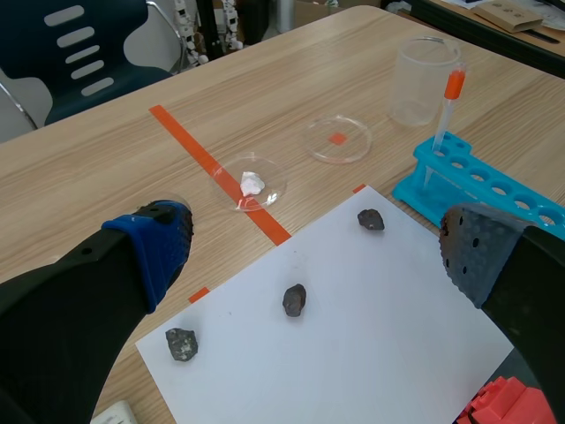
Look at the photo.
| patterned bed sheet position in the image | Not visible |
